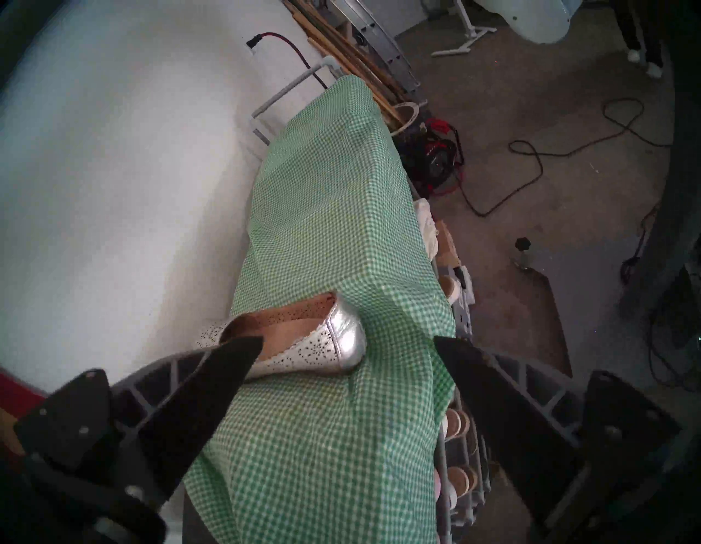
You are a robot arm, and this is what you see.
| closer: the spot at (249, 144) or the spot at (304, 30) | spot at (249, 144) |
| 3D dist the spot at (304, 30) to the spot at (271, 480) (cm) | 201.5 |
| distance camera to the spot at (402, 38) (cm) | 317.2 |
| farthest of the spot at (428, 399) and the spot at (271, 480) | spot at (428, 399) |
| depth of the spot at (429, 279) (cm) | 33.8 |
| the spot at (426, 316) distance to camera (cm) | 25.7 |
| the spot at (429, 279) to the spot at (402, 38) dist (cm) | 428.0 |
